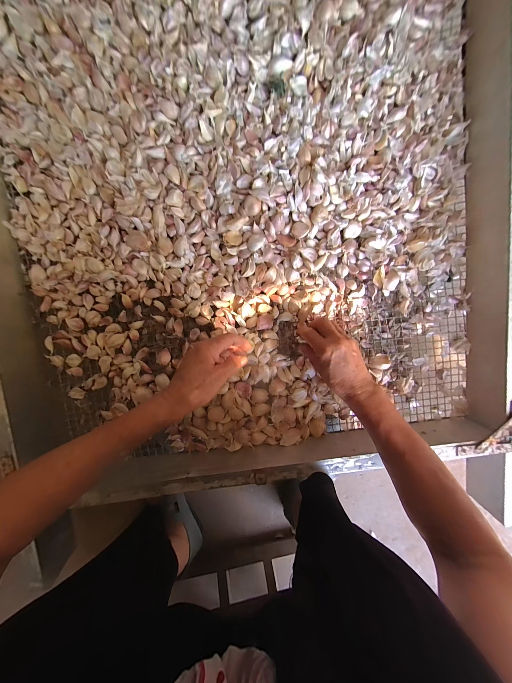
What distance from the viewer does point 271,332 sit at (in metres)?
0.42

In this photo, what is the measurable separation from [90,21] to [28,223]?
1.038 ft

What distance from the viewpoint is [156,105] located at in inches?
14.65

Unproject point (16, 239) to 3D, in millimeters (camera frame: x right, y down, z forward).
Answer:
(-389, -165, 385)

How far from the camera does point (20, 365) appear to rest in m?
0.38

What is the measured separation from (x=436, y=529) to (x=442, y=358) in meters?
0.28

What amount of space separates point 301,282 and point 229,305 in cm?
13.7

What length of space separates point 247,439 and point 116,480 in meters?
0.21

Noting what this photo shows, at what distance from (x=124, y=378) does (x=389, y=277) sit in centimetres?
50.3

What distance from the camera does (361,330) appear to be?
48.5 centimetres

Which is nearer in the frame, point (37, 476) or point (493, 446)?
point (37, 476)

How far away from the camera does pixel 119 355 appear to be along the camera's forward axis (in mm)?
416

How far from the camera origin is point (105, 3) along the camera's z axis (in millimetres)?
356

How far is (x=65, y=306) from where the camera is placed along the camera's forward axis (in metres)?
0.41

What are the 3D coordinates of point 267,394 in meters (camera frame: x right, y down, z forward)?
(0.022, 0.095, 0.426)

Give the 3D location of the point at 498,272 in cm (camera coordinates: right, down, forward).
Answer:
(36.3, -10.3, 35.4)

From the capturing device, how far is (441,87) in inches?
14.95

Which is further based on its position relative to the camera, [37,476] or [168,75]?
[168,75]

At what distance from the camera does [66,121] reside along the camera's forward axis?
372 mm

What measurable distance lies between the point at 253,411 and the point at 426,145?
0.53 meters
